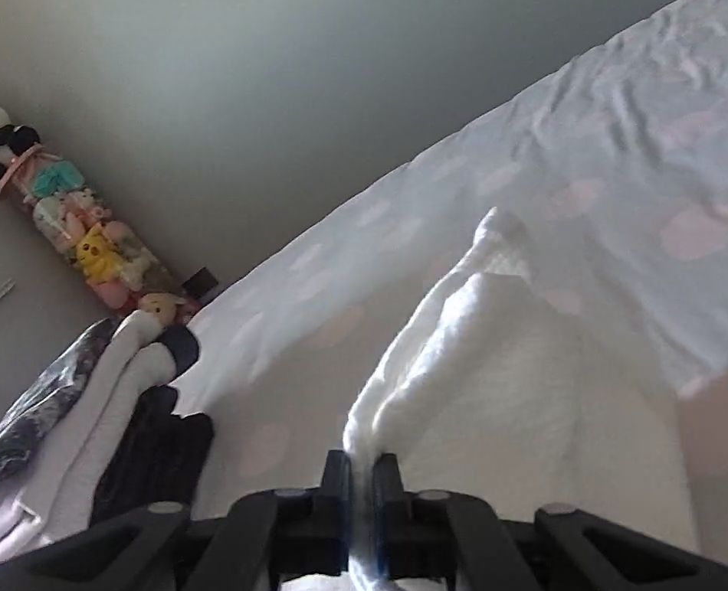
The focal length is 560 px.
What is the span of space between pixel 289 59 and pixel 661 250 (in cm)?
160.3

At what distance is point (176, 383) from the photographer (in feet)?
3.134

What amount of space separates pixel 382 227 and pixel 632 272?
19.91 inches

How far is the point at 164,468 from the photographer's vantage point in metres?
0.583

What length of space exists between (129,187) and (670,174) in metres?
1.955

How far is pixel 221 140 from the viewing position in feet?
6.255

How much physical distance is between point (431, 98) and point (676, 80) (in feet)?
3.930

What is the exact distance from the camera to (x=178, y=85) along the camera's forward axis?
71.80 inches

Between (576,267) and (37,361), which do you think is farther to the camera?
(37,361)

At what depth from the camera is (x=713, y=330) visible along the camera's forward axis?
32.1 centimetres

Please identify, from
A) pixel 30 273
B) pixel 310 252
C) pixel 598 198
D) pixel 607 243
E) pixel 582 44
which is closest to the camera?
pixel 607 243

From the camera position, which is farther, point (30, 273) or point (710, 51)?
point (30, 273)

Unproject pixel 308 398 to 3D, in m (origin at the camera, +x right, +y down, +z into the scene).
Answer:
(-0.058, 0.108, 0.598)

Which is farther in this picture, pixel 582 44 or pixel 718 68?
pixel 582 44

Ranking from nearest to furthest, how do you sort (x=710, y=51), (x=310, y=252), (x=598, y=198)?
(x=598, y=198) → (x=710, y=51) → (x=310, y=252)

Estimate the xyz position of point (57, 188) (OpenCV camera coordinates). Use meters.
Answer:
(-1.114, -0.404, 1.869)

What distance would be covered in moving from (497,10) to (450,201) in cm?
114.0

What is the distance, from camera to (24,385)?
1.622m

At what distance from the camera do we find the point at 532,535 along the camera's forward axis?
0.084 meters

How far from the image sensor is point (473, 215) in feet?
2.281

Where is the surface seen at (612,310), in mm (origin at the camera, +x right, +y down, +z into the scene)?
(184, 9, 400)

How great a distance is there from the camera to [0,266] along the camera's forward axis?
1753 mm

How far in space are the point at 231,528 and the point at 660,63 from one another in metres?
0.840
